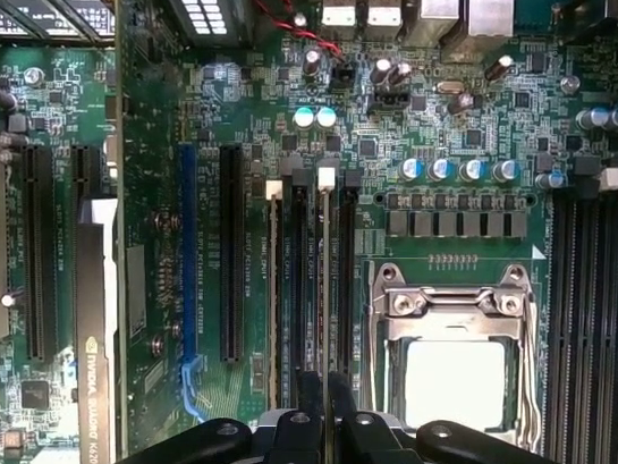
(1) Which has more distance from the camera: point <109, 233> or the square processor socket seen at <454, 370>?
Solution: square processor socket seen at <454, 370>
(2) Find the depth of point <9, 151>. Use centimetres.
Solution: 17.5
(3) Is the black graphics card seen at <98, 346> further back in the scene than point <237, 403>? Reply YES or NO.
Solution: NO
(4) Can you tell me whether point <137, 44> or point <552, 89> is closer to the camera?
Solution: point <137, 44>
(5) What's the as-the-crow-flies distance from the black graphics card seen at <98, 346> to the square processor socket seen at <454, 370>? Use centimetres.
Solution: 14.3
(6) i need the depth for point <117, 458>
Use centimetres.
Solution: 12.0
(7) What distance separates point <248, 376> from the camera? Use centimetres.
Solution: 19.2
